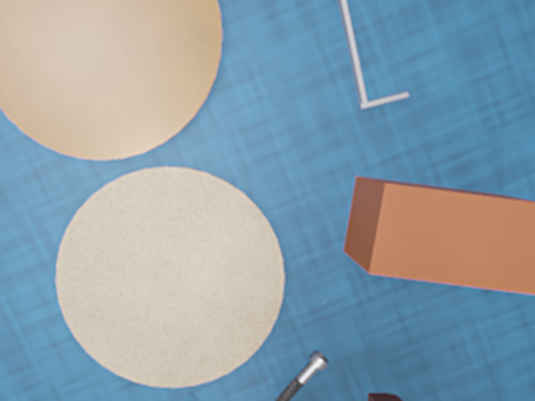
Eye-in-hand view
Move the jaws to point at the block: how far each way in metres? No need to be exact. Reply in plain English. Answer: Translate 0.10 m right and 0.04 m up.
Which of the hex key and the bolt is closer to the fingertips? Reply in plain English. Answer: Closest is the bolt.
Would the jaws have to travel up or down in the wrist-cam image to be aimed directly at the coaster located at x=170, y=277? Reply in plain English. Answer: The answer is up.
